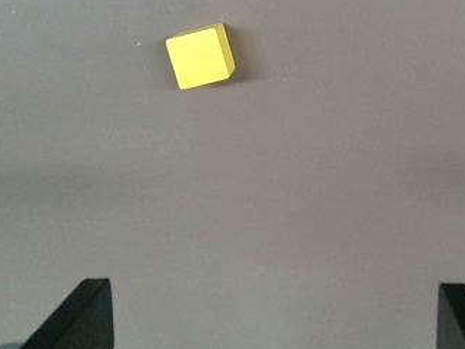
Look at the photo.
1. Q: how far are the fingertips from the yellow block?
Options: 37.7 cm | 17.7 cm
37.7 cm
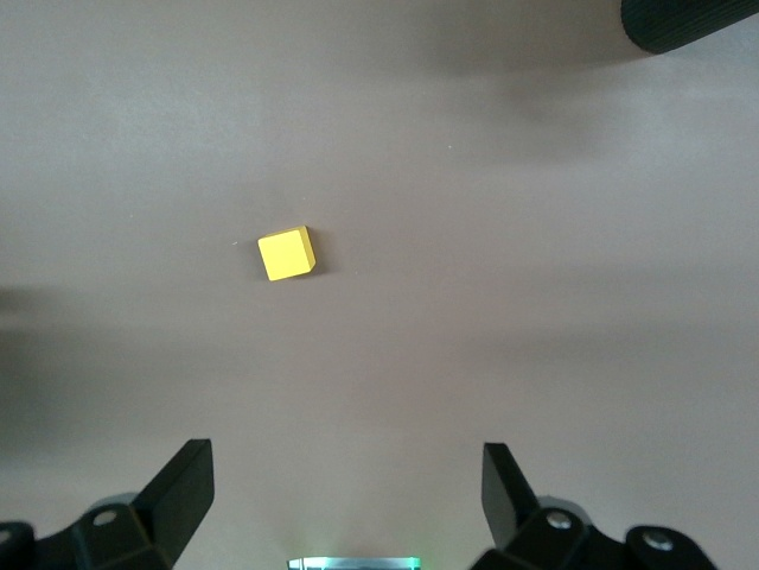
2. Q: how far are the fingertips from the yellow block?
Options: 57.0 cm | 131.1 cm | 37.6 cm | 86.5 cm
37.6 cm
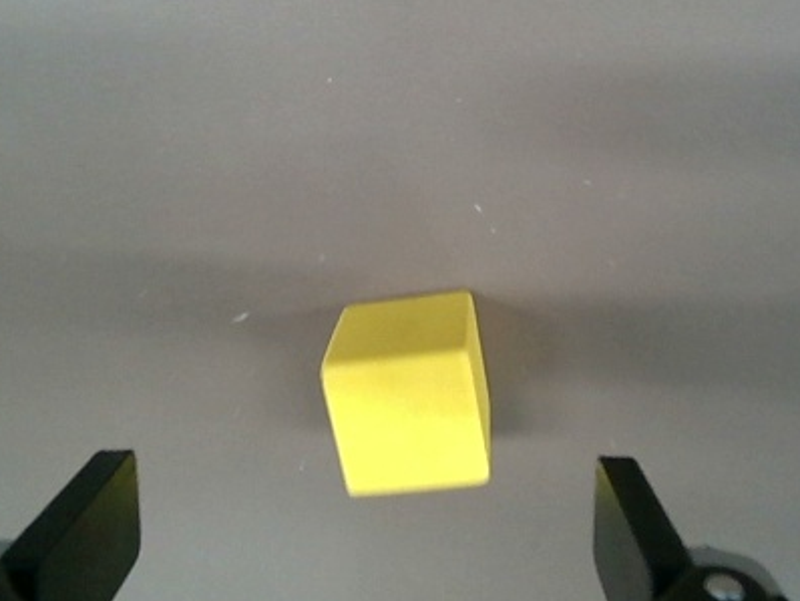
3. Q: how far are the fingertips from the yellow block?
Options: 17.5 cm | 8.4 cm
8.4 cm
